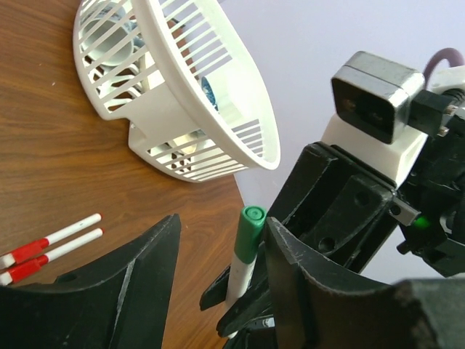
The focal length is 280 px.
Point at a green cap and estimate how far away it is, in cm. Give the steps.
Pixel: (252, 217)
Edges: (237, 231), (261, 237)
Apparent span = √((261 − 237)² + (237 − 231)²) = 25 px
Physical span ≈ 1.1 cm
Depth = focal length × physical span ÷ apparent span = 280 × 1.1 ÷ 25 = 12.3 cm
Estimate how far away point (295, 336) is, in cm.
7.8
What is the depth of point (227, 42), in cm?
59.5
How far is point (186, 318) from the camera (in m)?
0.410
